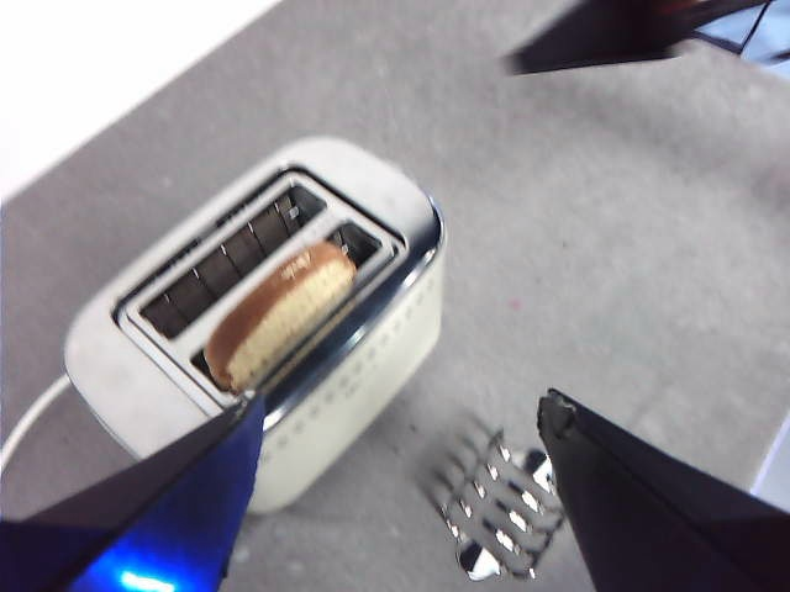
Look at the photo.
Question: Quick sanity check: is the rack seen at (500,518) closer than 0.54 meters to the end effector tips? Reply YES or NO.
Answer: YES

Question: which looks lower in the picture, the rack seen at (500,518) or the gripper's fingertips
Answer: In the picture, the rack seen at (500,518) appears lower than the gripper's fingertips.

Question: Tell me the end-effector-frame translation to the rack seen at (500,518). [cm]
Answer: Using the gripper's own axes, the move from the fingertips to the rack seen at (500,518) is 7.9 centimeters to the right, 26.1 centimeters down and 25.4 centimeters forward.

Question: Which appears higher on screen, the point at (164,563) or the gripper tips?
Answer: The gripper tips are higher in the image.

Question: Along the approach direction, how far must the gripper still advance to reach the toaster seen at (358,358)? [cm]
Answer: 21.1 centimeters.

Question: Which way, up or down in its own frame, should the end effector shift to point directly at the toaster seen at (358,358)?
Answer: It's down.

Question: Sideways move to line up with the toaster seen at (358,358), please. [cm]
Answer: Around 3.0 centimeters to the left.

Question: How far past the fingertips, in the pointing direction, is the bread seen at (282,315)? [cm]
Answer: 18.9 centimeters forward.

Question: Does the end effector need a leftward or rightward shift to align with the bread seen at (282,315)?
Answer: Left.

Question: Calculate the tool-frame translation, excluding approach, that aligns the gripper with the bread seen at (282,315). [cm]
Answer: Move 7.2 centimeters to the left and 5.4 centimeters down.

